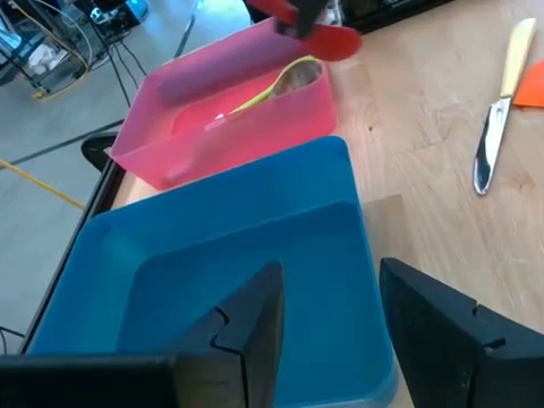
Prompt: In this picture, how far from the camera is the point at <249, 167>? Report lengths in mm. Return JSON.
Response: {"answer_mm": 304}

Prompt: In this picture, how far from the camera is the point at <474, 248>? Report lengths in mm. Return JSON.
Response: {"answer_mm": 247}

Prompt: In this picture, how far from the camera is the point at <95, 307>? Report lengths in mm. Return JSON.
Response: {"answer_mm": 327}

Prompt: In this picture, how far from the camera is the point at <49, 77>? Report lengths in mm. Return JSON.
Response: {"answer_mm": 4400}

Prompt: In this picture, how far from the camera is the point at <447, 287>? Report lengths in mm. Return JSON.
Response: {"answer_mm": 81}

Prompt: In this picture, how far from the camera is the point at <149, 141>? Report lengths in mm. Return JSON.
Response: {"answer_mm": 510}

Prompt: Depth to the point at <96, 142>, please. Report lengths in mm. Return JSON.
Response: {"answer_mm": 551}

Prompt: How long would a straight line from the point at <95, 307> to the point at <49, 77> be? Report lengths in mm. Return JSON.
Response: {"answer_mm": 4988}

